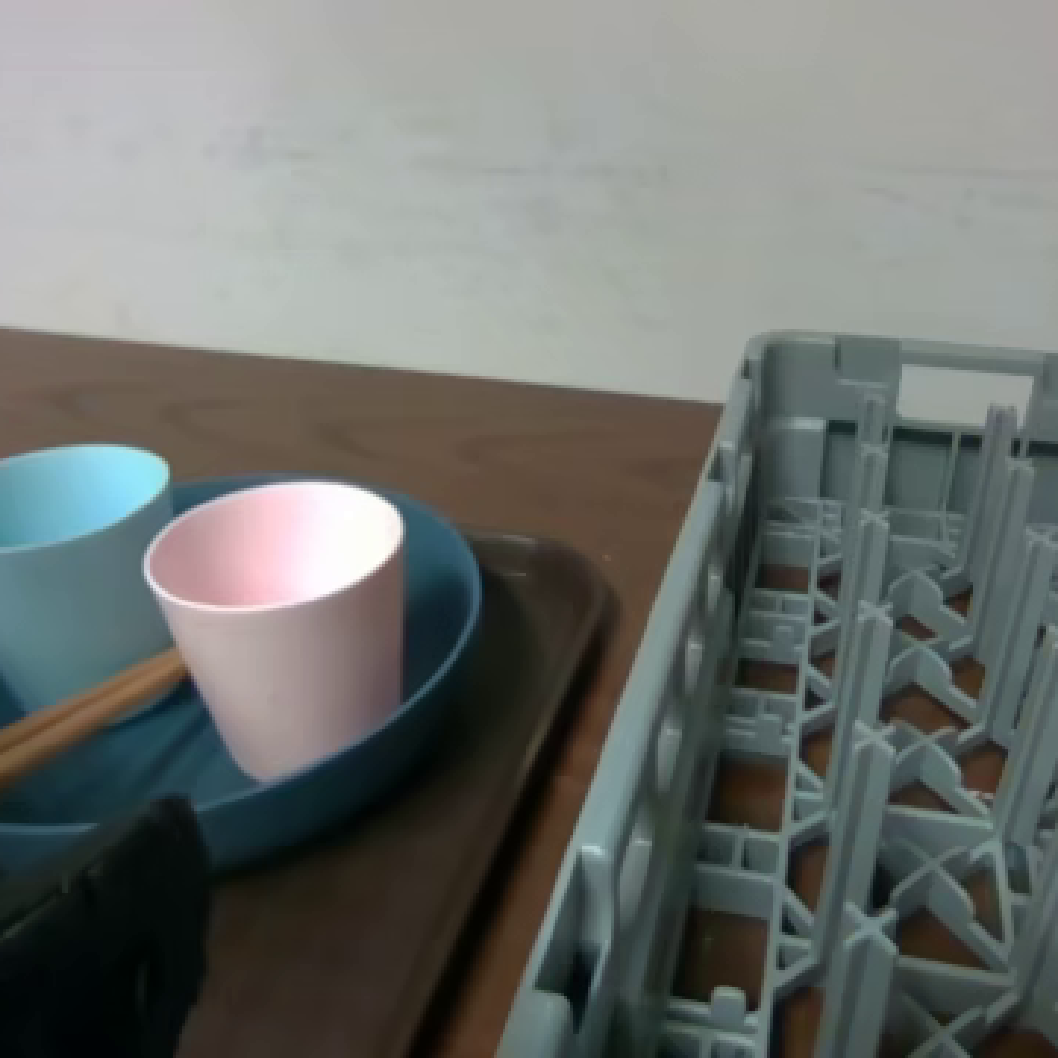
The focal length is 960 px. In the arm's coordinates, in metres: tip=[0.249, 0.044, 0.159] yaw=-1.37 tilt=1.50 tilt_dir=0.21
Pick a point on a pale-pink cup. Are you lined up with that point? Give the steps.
Pale-pink cup: pixel (277, 562)
Going straight down, the gripper lands: below the image
Gap right in the image ≈ -0.133 m
Gap up in the image ≈ 0.211 m
Image right, in the arm's axes = (cos(yaw), sin(yaw)) = (cos(-1.37), sin(-1.37)) = (0.199, -0.980)
Image up, in the arm's axes = (-sin(yaw), cos(yaw)) = (0.980, 0.199)
Move = gap right × image right + gap up × image up = -0.133 × (0.199, -0.980) + 0.211 × (0.980, 0.199) = (0.180, 0.172) m
New position = tip + move = (0.249, 0.044) + (0.180, 0.172) = (0.429, 0.216) m
Length of the move = √(0.180² + 0.172²) = 0.249 m
Lined up (within 0.02 m)? 0.249 ≥ 0.02, so no
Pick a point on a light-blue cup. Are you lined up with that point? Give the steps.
Light-blue cup: pixel (69, 589)
Going straight down, the gripper lands: below the image
Gap right in the image ≈ -0.187 m
Gap up in the image ≈ 0.181 m
Image right, in the arm's axes = (cos(yaw), sin(yaw)) = (cos(-1.37), sin(-1.37)) = (0.199, -0.980)
Image up, in the arm's axes = (-sin(yaw), cos(yaw)) = (0.980, 0.199)
Move = gap right × image right + gap up × image up = -0.187 × (0.199, -0.980) + 0.181 × (0.980, 0.199) = (0.140, 0.219) m
New position = tip + move = (0.249, 0.044) + (0.140, 0.219) = (0.389, 0.263) m
Length of the move = √(0.140² + 0.219²) = 0.260 m
Lined up (within 0.02 m)? 0.260 ≥ 0.02, so no
